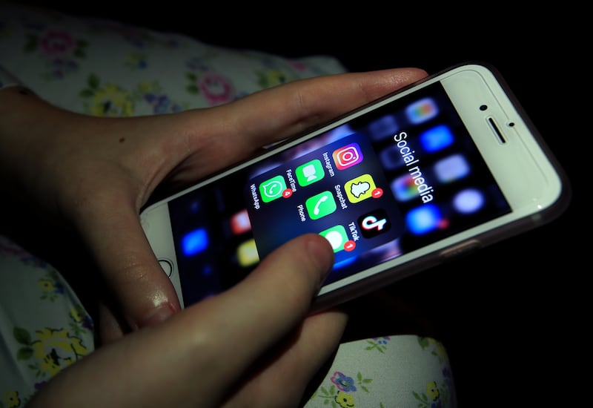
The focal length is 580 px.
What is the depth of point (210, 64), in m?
0.256
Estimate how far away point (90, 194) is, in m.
0.189
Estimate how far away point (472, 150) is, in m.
0.182
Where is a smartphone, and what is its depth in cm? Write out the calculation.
Position in the image: (369, 191)
Endpoints: (153, 247), (544, 143)
Size in pixels = √((544 - 153)² + (247 - 143)²) = 405 px
Real size ≈ 13.2 cm
Distance from the camera = focal length · real size / size in pixels = 580 · 13.2 / 405 = 18.9 cm
